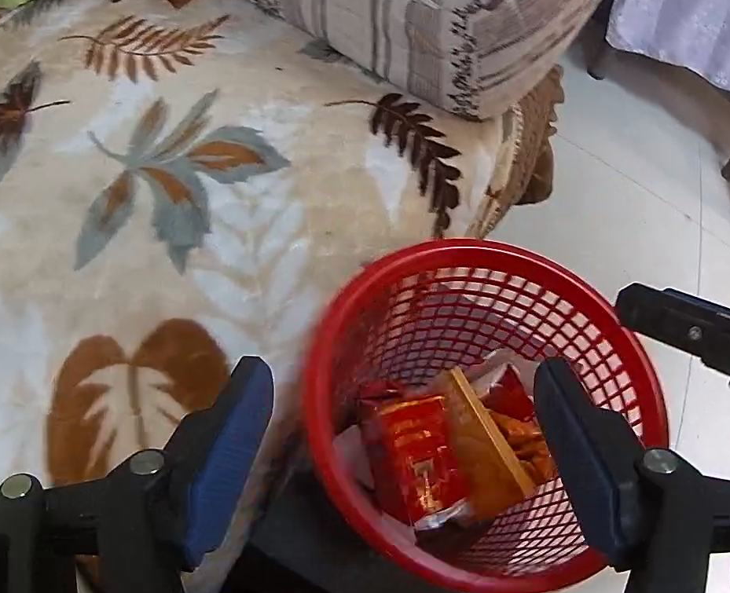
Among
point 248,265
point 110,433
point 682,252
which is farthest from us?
point 682,252

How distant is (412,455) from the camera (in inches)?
10.78

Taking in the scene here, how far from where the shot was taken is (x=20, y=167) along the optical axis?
0.273 m

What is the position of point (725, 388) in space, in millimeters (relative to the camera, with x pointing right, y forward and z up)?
(755, 808, -223)

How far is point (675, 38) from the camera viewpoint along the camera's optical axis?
49.66 inches

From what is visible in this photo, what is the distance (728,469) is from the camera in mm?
705

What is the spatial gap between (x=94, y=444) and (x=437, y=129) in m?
0.332

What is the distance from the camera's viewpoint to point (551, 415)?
10.3 centimetres

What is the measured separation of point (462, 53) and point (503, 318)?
0.191 metres

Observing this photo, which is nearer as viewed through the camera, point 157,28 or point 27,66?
point 27,66

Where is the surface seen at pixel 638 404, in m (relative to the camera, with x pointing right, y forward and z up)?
(0.166, 0.259, -0.072)

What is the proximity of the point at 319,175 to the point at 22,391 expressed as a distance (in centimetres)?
22.8

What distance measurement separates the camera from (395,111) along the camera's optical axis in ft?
1.226

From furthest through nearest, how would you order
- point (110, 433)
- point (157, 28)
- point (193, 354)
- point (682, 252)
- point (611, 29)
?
point (611, 29) > point (682, 252) > point (157, 28) > point (193, 354) > point (110, 433)

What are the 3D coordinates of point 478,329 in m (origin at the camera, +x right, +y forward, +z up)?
(0.081, 0.342, -0.025)

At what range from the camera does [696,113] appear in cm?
156.8

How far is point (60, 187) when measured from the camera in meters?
0.269

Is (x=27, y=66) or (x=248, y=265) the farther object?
(x=27, y=66)

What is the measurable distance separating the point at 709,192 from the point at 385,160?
1.405 meters

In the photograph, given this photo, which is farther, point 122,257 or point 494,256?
point 494,256

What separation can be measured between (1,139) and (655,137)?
1696mm

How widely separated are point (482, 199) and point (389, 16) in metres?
0.203

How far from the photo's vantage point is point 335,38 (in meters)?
0.390
